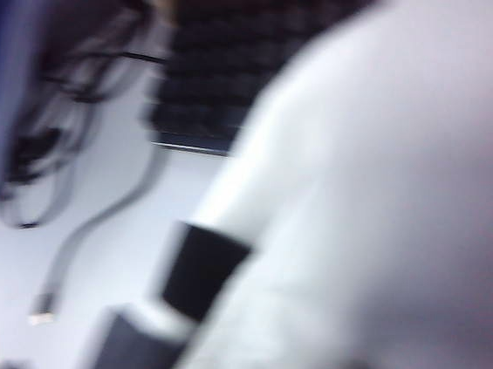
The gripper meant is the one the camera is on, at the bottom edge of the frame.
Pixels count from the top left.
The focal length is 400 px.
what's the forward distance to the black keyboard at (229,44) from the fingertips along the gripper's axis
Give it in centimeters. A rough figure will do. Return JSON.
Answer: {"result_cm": 21}
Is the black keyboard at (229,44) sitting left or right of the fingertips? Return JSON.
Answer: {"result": "right"}
